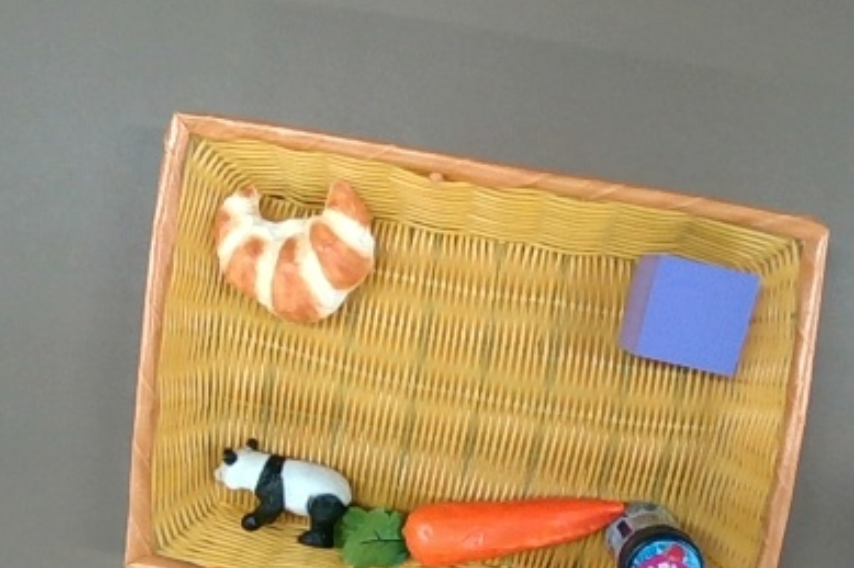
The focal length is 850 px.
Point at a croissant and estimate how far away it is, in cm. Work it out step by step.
Position in the image: (299, 268)
Edge pixels: (221, 258), (374, 247)
Size in the image = √((374 − 221)² + (258 − 247)²) = 153 px
Physical size ≈ 9.6 cm
Depth = focal length × physical size ÷ size in the image = 850 × 9.6 ÷ 153 = 53.3 cm
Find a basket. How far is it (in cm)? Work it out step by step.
Position in the image: (470, 378)
Edge pixels: (141, 343), (797, 453)
Size in the image = √((797 − 141)² + (453 − 343)²) = 665 px
Physical size ≈ 40.1 cm
Depth = focal length × physical size ÷ size in the image = 850 × 40.1 ÷ 665 = 51.3 cm
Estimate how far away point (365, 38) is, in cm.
55.4
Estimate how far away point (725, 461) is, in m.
0.55
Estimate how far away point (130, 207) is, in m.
0.57
